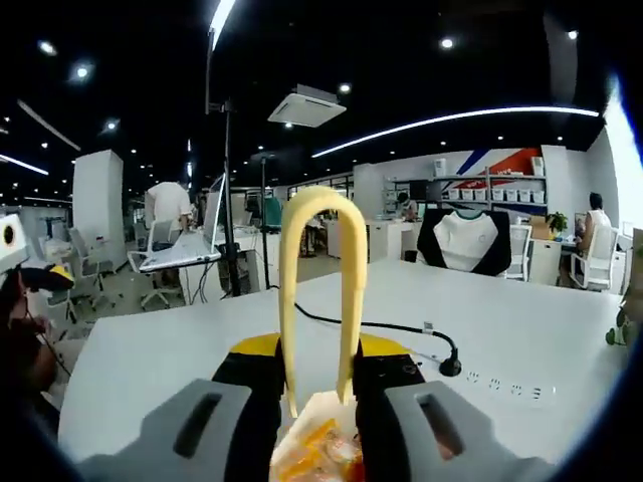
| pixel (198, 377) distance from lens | 23.4 centimeters |
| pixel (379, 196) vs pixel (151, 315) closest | pixel (151, 315) |
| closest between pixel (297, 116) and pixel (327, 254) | pixel (297, 116) |
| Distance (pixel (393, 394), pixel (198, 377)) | 32.2 centimeters |
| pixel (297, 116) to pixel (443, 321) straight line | 336.1 centimeters |
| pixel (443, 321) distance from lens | 38.0 centimeters |
